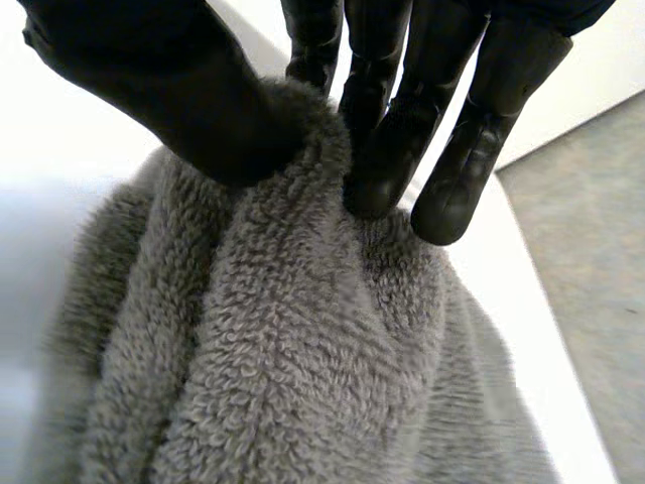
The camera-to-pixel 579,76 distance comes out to 66.5 cm.
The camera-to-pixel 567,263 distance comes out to 65.8 cm.
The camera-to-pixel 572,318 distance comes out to 61.6 cm.
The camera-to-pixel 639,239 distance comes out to 59.9 cm.
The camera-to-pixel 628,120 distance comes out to 69.1 cm.
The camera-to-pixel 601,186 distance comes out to 67.5 cm.
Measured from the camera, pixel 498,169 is 83.3 cm away.
